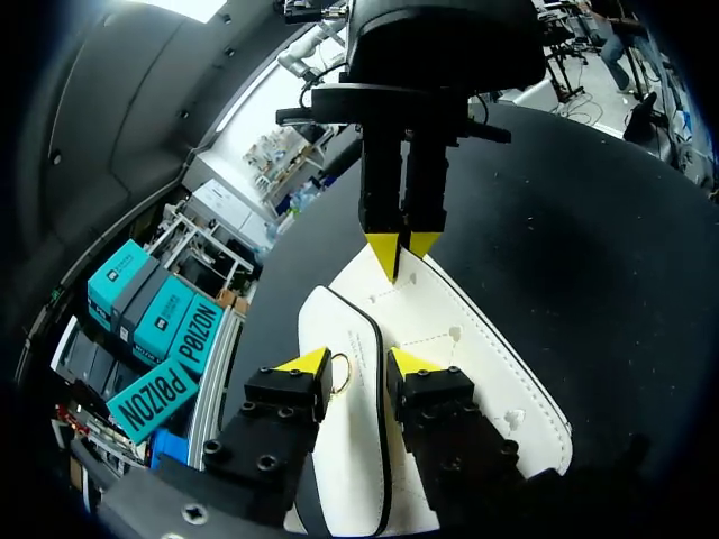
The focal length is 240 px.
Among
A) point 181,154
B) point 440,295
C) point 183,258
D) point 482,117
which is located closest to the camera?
point 440,295

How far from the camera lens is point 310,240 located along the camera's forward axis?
51.5 cm

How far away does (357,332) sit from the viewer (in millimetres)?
149

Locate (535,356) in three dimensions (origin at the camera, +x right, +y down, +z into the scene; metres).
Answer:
(0.104, 0.052, 0.104)

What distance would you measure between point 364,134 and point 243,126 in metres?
5.76

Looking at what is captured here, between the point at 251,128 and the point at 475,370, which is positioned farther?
the point at 251,128

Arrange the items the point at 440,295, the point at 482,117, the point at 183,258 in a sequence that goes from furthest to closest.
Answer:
the point at 183,258
the point at 482,117
the point at 440,295

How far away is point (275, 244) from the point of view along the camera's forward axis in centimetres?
78.6

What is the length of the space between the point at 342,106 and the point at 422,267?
10.5 cm

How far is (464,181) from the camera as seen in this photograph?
0.808ft

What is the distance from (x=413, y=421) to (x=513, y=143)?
0.30 meters

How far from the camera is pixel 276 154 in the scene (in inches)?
180.88

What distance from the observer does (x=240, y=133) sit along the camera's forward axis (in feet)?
14.08

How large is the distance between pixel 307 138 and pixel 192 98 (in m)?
2.78

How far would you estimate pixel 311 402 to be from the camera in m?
0.07

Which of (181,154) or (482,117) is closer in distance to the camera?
(482,117)

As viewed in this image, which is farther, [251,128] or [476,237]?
[251,128]

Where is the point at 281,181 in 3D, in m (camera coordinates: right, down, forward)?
(-1.656, -1.837, 4.663)

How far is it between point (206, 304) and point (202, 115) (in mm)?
5084

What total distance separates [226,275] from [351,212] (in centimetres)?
365.9

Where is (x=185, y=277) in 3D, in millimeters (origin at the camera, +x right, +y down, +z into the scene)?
(-2556, 156, 2839)

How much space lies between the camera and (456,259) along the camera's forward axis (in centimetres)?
19.5

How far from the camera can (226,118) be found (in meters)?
3.98
